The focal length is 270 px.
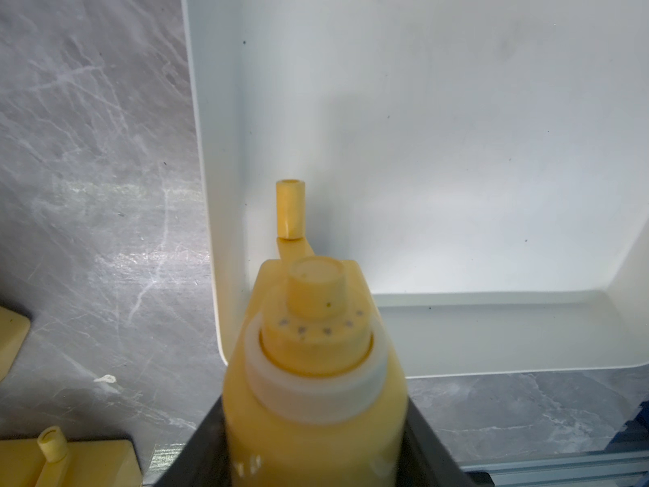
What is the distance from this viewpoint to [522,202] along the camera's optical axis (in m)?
0.16

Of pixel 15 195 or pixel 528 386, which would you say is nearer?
pixel 15 195

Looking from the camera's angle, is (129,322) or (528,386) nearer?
(129,322)

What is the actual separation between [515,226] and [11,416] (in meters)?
0.36

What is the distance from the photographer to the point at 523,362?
169 millimetres

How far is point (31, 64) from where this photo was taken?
0.354 ft

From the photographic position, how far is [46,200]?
13.0 cm

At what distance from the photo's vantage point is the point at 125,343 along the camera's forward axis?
0.564 feet

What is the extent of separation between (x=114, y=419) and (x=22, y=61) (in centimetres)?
21.5

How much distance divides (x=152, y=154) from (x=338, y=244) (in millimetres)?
104

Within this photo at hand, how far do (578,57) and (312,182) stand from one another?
0.459 ft

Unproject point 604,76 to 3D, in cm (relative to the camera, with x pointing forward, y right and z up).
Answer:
(14.1, 14.1, 7.8)

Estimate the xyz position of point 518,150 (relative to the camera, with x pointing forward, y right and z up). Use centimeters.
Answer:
(15.0, 10.4, 4.7)

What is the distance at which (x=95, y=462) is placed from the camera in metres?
0.19

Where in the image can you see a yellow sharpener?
[314,392]

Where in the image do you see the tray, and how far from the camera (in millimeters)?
(481, 337), 180 millimeters

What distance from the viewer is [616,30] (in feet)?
0.43

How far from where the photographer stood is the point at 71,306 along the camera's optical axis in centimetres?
15.6

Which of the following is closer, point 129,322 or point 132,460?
point 129,322
